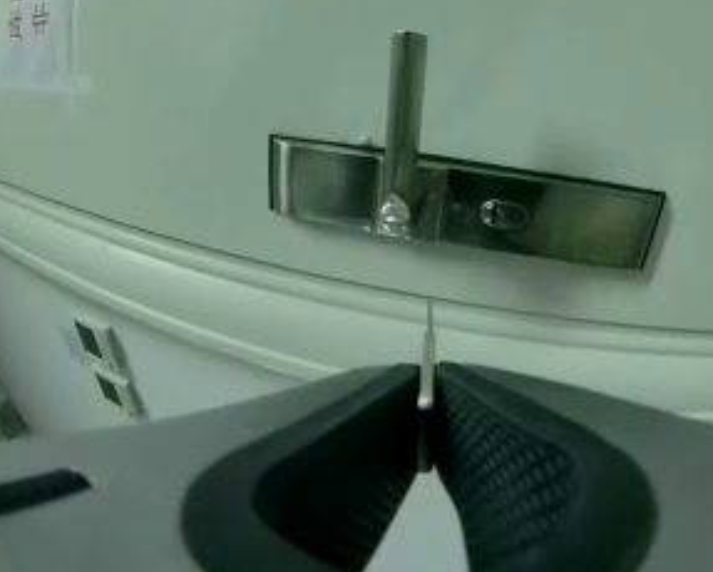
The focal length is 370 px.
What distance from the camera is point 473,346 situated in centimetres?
33.5

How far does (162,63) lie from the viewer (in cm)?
29.8

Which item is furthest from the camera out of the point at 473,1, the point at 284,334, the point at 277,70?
the point at 284,334

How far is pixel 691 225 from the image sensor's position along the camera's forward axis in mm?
227

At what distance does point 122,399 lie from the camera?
609mm

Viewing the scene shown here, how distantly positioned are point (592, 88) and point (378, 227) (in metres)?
0.196

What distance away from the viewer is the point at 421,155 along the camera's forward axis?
10.39 inches

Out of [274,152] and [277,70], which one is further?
[274,152]

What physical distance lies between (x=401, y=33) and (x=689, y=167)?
0.241 meters

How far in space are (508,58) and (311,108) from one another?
0.516 feet

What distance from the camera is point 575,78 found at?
0.663 feet

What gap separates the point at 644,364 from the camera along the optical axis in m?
0.297

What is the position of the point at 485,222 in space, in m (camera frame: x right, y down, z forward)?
(0.098, -0.046, 0.271)

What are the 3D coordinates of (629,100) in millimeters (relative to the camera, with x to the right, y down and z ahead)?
(192, -123, 197)

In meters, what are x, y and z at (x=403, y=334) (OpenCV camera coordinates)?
(0.043, 0.045, 0.352)

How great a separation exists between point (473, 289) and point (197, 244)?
0.280m

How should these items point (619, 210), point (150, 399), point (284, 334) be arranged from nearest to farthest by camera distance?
point (619, 210) → point (284, 334) → point (150, 399)

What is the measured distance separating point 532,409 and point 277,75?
29.3 cm

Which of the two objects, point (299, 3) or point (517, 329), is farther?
point (517, 329)

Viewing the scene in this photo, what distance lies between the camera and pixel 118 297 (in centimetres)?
44.5

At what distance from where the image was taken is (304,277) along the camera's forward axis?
36.5cm

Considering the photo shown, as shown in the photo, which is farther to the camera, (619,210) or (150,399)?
(150,399)

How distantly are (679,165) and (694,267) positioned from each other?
9.7cm
